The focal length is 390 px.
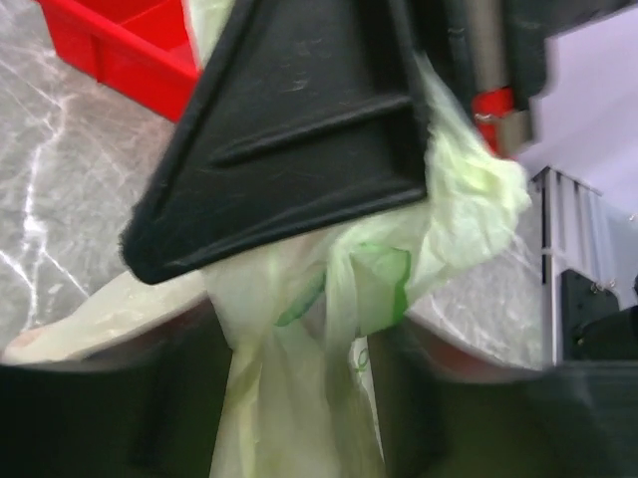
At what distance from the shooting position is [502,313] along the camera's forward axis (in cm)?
38.4

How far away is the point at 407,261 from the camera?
0.303 feet

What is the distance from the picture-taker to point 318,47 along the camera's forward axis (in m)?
0.087

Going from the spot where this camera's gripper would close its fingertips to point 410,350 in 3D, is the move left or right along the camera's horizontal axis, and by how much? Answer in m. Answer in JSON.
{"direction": "right", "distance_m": 0.026}

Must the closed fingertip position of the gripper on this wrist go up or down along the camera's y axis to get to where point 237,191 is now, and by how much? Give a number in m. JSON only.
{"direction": "up", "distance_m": 0.030}

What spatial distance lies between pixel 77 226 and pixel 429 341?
29.5 cm

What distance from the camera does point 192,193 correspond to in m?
0.091

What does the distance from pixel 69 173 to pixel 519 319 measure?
432 millimetres

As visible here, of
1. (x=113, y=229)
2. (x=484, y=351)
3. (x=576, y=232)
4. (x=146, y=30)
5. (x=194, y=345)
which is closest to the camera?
(x=194, y=345)

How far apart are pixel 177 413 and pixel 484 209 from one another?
0.082m

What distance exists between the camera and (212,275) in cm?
10.3

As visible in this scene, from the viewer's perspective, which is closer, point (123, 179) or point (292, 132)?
point (292, 132)

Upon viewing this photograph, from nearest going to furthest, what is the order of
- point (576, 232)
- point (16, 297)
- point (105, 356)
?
1. point (105, 356)
2. point (16, 297)
3. point (576, 232)

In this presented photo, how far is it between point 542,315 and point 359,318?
1.238 feet

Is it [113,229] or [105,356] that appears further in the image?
[113,229]

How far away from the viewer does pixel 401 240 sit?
3.64 inches

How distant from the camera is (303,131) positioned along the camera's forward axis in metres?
0.090

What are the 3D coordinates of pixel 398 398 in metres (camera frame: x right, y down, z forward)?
(0.018, 0.036, 0.088)

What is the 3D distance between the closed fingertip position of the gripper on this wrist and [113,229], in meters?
0.218

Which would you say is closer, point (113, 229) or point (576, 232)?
point (113, 229)

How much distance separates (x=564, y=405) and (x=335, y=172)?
0.070 m

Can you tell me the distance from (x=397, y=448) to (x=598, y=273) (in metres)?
0.494

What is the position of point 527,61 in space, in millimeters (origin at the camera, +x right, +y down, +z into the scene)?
(43, -37, 78)

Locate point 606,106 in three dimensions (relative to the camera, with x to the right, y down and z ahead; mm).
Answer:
(364, -171, 486)

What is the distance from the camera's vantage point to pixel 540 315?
0.399 m

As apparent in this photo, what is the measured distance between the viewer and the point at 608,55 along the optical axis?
1.474ft

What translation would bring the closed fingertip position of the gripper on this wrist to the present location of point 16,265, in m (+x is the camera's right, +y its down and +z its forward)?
(-0.201, -0.001, 0.116)
